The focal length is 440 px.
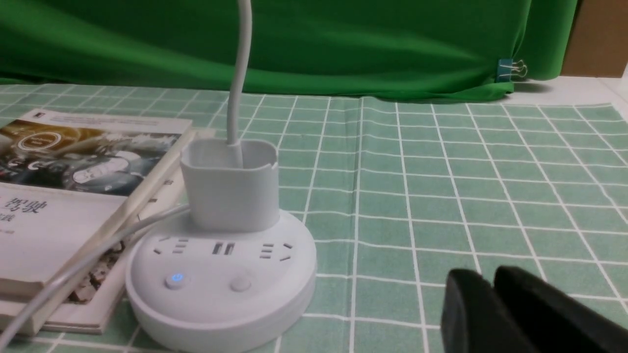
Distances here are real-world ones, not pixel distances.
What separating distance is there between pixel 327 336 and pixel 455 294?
21.6 centimetres

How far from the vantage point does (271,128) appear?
22.02 inches

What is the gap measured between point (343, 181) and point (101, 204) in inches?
8.80

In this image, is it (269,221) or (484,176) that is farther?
(484,176)

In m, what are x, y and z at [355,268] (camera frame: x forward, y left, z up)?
(0.353, -0.025, -0.067)

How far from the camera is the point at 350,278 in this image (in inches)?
13.51

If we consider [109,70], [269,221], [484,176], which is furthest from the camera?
[109,70]

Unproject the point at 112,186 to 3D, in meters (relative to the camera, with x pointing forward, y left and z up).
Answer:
(0.380, 0.179, -0.001)

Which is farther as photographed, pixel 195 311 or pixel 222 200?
pixel 222 200

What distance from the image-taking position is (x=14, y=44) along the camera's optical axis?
62.9 cm

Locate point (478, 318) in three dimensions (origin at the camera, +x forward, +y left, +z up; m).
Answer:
(0.085, -0.030, -0.026)

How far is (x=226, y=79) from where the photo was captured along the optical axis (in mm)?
660

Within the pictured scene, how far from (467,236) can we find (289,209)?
16.1 centimetres

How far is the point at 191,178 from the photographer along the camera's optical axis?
1.041 feet

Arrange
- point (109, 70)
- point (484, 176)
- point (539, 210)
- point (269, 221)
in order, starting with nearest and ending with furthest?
1. point (269, 221)
2. point (539, 210)
3. point (484, 176)
4. point (109, 70)

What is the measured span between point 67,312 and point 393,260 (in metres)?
0.238

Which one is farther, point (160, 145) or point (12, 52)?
point (12, 52)

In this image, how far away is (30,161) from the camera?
1.340 ft

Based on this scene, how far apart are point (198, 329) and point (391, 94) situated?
47.5 centimetres

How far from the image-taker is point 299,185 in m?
0.450

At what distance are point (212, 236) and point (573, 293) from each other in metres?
0.275

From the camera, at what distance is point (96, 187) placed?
0.378m

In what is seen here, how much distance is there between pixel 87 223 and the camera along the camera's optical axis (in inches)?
13.28
